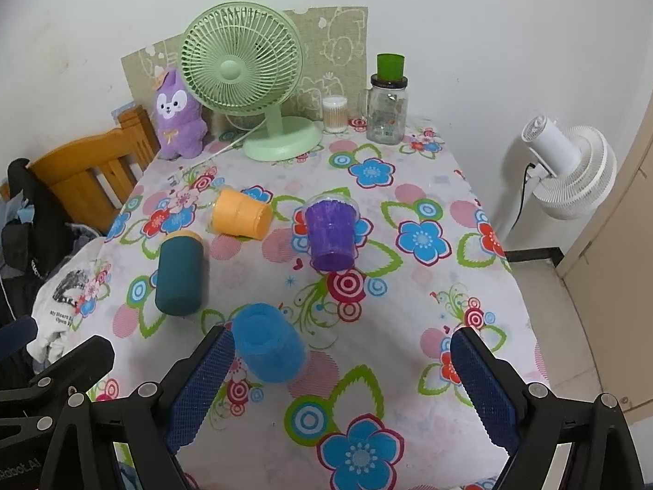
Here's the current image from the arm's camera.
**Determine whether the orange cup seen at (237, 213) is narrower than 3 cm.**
no

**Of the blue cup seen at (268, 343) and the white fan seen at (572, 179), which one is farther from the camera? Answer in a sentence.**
The white fan is further away.

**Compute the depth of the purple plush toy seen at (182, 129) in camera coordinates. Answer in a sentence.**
The purple plush toy seen at (182, 129) sits about 52.4 cm away.

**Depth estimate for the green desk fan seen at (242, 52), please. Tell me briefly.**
Around 32.8 cm.

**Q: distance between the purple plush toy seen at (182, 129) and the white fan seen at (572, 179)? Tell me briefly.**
Around 93.5 cm, point to point.

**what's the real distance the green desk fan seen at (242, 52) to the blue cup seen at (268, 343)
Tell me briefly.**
Somewhere around 39.4 cm.

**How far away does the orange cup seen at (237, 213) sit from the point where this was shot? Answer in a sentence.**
The camera is 37.3 cm from the orange cup seen at (237, 213).

